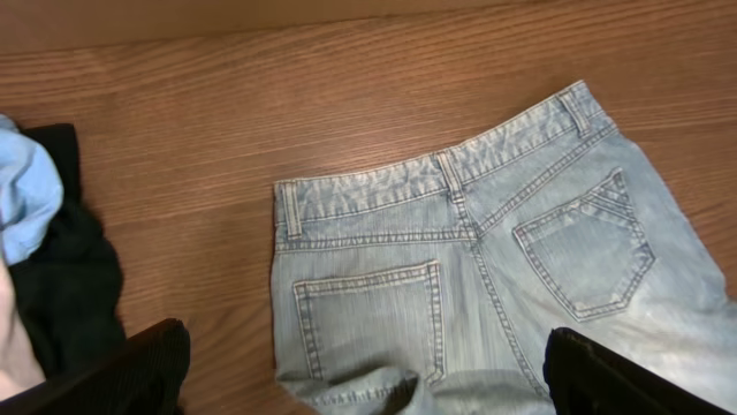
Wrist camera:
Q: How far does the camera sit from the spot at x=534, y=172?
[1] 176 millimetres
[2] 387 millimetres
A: 2
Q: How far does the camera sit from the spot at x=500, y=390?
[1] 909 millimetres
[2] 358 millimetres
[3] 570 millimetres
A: 2
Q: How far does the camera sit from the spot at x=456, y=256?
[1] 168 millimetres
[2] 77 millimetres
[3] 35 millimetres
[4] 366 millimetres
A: 4
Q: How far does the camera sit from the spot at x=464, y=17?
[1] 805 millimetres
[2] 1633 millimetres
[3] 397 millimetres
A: 3
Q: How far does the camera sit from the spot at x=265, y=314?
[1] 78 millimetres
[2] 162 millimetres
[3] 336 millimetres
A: 3
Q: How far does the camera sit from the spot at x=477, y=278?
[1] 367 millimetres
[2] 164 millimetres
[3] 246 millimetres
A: 1
